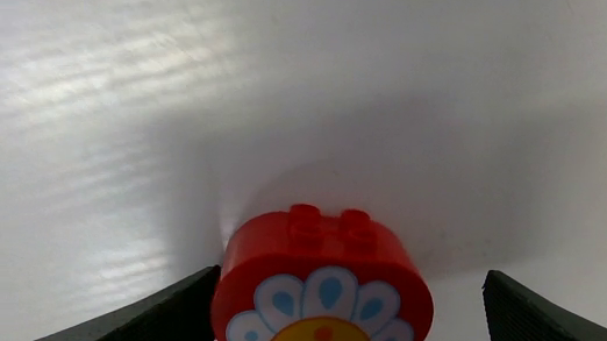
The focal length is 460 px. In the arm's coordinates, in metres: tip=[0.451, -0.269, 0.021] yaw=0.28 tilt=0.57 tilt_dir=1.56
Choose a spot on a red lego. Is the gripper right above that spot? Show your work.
Red lego: pixel (320, 313)
Where the gripper would land: (352, 277)
Gap right in the picture ≈ -0.012 m
Gap up in the picture ≈ 0.005 m, ignoring height (the point only appears below the landing spot because of the viewpoint)
Picture right, in the arm's axes = (cos(yaw), sin(yaw)) = (cos(0.28), sin(0.28)) = (0.961, 0.276)
Picture up, in the arm's axes = (-sin(yaw), cos(yaw)) = (-0.276, 0.961)
Move = gap right × picture right + gap up × picture up = -0.012 × (0.961, 0.276) + 0.005 × (-0.276, 0.961) = (-0.013, 0.001) m
Goal = tip + move = (0.451, -0.269) + (-0.013, 0.001) = (0.438, -0.268) m
Length of the move = √((-0.013)² + 0.001²) = 0.013 m
Lined up (within 0.02 m)? 0.013 < 0.02, so yes
